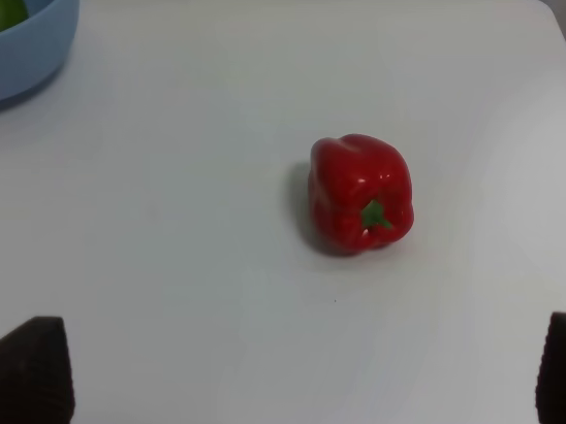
What's the camera depth reading for the spot at <367, 227>? No need to be exact. Reply in plain English. Measured from the camera, the spot at <367, 227> is 43 centimeters away.
The spot at <402, 402> vs the spot at <540, 13>, which is nearer the lens? Reply in plain English. Between the spot at <402, 402> and the spot at <540, 13>, the lens is nearest to the spot at <402, 402>.
Which one is farther, camera-wise: the spot at <464, 133> or the spot at <530, 247>? Reply in plain English. Of the spot at <464, 133> and the spot at <530, 247>, the one farther from the camera is the spot at <464, 133>.
I want to know how far the spot at <269, 313> is from the camera. No need to be exact. Reply in plain English. Relative to the camera, the spot at <269, 313> sits at a depth of 42 centimeters.
